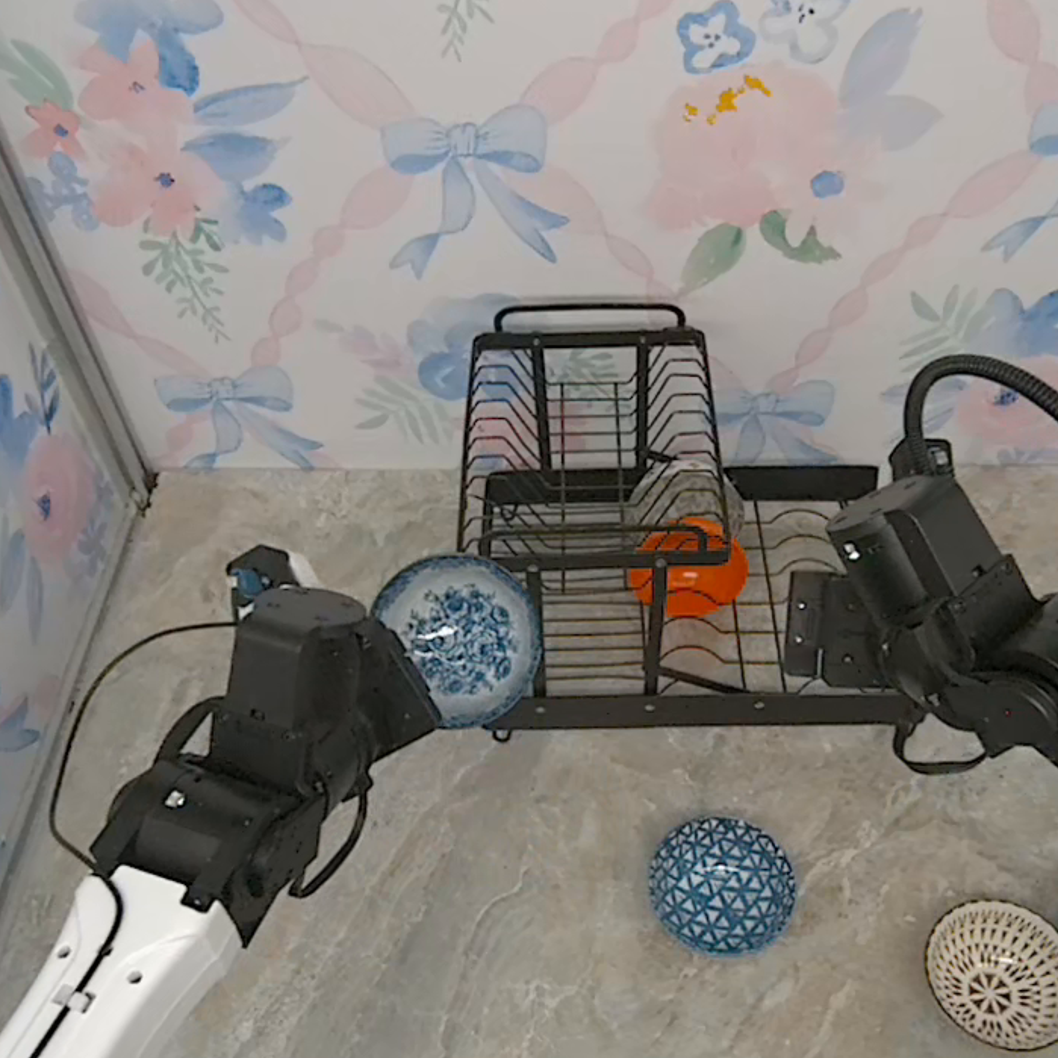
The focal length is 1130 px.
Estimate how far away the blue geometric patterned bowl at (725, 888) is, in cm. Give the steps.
Real span ≈ 10.9 cm
Edge pixels: (725, 818), (725, 958)
Span in the image = 958 - 818 = 140 px
Distance from the camera = focal length × real span / span in the image = 1130 × 10.9 / 140 = 88.0 cm
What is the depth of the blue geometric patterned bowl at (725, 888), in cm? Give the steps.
Real span ≈ 11.8 cm
Edge pixels: (651, 888), (799, 888)
Span in the image = 799 - 651 = 148 px
Distance from the camera = focal length × real span / span in the image = 1130 × 11.8 / 148 = 90.1 cm
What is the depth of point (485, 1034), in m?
0.862
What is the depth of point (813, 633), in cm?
68.3
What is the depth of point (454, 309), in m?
1.091
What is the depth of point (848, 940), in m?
0.909
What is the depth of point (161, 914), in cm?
48.9
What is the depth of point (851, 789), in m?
0.990
